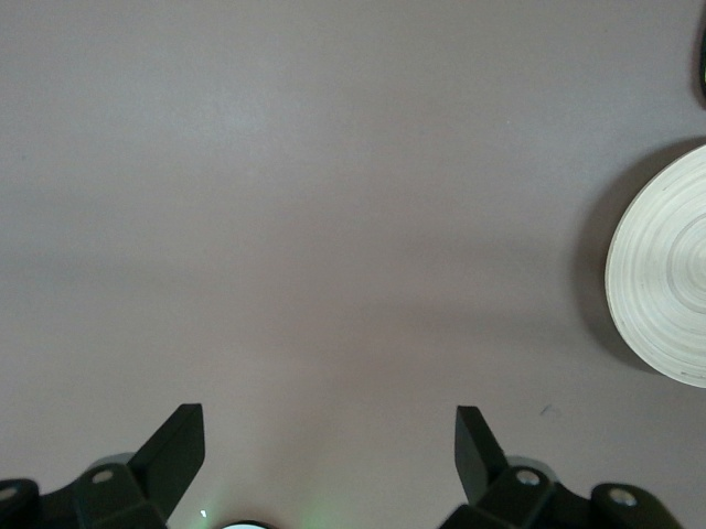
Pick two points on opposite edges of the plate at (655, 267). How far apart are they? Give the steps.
True size: about 23.2 cm
Edge pixels: (655, 176), (655, 368)
Size in pixels = 368 - 176 = 192 px
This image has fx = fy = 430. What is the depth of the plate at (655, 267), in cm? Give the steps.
Depth = focal length * true size / size in pixels = 430 * 23.2 / 192 = 52.0 cm
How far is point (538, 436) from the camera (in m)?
0.586
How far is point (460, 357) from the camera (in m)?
0.567
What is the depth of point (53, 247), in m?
0.563
